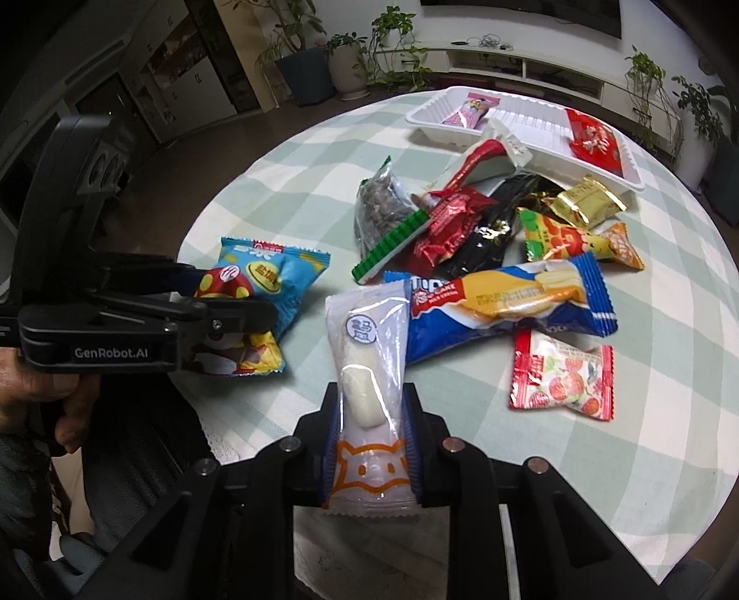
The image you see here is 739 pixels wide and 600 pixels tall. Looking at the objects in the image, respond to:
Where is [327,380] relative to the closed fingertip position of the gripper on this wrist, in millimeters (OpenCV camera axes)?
(-25, -2, 26)

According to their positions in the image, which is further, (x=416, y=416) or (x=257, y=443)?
(x=257, y=443)

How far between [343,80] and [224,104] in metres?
1.703

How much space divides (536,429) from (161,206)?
246.7cm

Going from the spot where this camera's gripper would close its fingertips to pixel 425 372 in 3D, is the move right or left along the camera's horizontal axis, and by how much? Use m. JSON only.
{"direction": "right", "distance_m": 0.028}

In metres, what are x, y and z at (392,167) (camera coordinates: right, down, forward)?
(0.022, -0.155, 0.260)

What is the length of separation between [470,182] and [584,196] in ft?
0.324

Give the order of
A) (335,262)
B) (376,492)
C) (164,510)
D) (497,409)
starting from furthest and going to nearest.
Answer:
(335,262) → (497,409) → (376,492) → (164,510)

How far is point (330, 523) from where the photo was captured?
113 millimetres

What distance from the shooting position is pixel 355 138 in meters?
0.319

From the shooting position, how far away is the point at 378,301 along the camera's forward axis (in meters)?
0.120

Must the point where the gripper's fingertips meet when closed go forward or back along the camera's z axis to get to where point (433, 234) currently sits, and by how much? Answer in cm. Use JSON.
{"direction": "forward", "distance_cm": 3.0}

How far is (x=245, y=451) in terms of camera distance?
0.140 m

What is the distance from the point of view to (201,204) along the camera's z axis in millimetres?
1400

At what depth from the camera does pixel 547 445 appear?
0.112 m

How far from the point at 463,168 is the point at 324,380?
178 mm

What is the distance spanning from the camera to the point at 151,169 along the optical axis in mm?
2506

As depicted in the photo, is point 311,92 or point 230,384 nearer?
point 230,384

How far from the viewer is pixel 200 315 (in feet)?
0.362

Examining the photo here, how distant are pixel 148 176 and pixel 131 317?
393.9 centimetres

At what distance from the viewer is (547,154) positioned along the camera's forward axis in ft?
0.655

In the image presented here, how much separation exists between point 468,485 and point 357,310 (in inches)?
3.18

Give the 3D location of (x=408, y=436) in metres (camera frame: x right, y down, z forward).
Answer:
(0.012, 0.038, 0.085)

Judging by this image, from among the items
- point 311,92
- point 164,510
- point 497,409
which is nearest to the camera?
point 164,510

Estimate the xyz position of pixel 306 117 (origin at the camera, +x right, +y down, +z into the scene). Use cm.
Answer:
(-47.7, -149.9, 168.2)

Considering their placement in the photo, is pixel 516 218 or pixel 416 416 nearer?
pixel 416 416

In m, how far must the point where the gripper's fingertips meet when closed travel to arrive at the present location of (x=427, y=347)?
0.035
